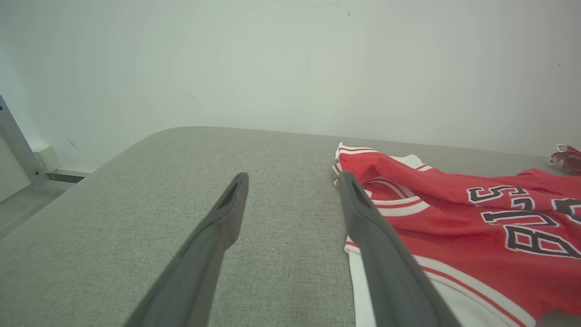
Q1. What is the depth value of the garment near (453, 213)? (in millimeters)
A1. 232

